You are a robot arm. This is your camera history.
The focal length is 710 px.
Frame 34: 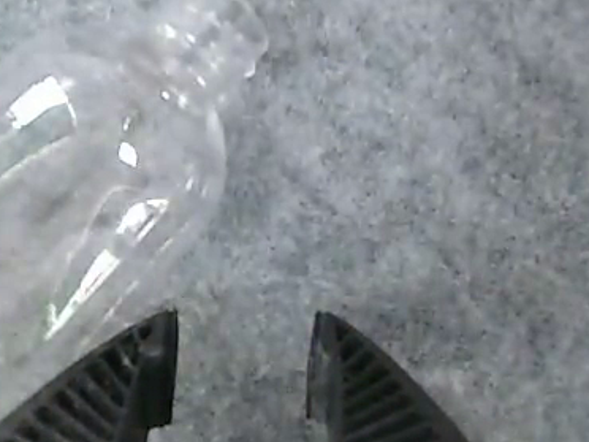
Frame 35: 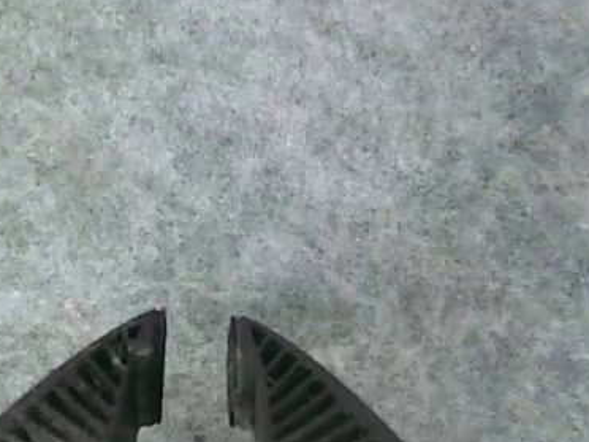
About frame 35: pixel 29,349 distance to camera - 13.6 centimetres.
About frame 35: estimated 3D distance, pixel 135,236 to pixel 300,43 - 5.5 centimetres.
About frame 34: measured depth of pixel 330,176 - 14.5 centimetres.
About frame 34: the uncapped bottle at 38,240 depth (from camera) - 13.4 centimetres.
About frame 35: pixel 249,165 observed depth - 14.9 centimetres.
